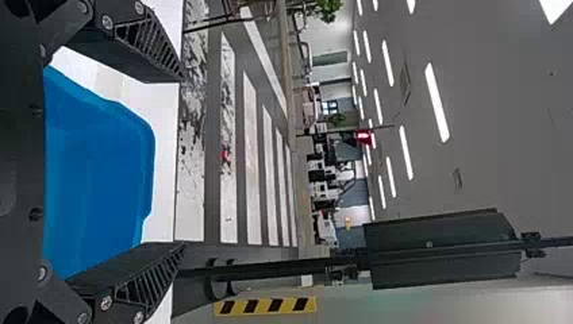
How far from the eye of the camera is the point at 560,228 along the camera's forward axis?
215.6cm

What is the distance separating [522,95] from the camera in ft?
7.99

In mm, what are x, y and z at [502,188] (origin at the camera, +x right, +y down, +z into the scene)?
(2021, 263, 2778)

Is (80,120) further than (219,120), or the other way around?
(219,120)

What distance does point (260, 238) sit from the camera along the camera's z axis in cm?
367.6

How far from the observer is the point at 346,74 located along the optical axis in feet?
22.96

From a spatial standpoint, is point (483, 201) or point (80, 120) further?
point (483, 201)

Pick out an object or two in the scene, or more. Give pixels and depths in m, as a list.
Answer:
- bin (97, 176): 0.361 m

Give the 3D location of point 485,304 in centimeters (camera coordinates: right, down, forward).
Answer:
(128.2, 94.5, 190.8)

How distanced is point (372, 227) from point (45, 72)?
1.56 m

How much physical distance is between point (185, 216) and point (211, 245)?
0.45m

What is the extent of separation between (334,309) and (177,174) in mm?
1443

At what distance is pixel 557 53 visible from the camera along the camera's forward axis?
206.9 cm

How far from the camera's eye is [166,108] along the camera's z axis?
0.57 meters

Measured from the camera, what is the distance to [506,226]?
1.45m

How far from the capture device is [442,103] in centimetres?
391.1

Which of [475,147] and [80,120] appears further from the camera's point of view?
[475,147]

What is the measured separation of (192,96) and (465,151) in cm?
305.4
